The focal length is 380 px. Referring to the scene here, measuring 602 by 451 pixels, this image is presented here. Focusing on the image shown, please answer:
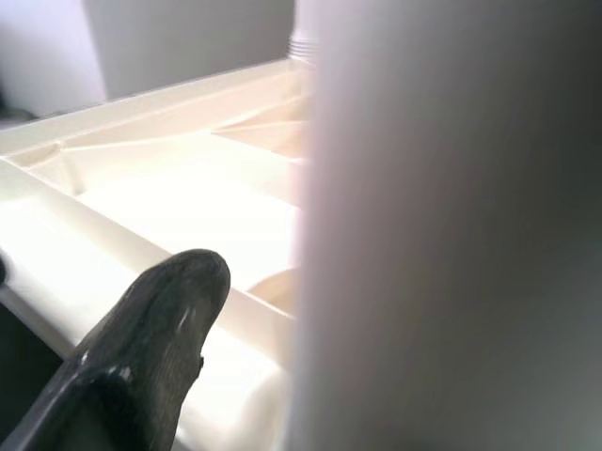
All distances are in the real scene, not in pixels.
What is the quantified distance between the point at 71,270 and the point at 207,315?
4.17 inches

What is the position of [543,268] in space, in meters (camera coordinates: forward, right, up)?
(0.085, 0.055, -0.011)

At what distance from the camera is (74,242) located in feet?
0.56

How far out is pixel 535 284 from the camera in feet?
0.28

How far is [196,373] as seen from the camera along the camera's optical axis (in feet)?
0.29

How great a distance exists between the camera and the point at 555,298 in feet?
0.27

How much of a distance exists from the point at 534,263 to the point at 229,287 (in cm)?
7.2

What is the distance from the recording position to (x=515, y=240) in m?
0.09

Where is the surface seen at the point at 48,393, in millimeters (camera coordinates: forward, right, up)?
(62, -41, -28)

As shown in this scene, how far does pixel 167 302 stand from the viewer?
65 mm

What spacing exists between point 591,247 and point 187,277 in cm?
10.3

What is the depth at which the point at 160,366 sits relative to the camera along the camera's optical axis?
0.07 meters

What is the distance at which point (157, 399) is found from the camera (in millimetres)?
72

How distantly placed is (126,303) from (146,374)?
1.3cm

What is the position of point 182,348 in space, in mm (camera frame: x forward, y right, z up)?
(71, -22, -24)

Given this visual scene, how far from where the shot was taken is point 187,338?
72mm
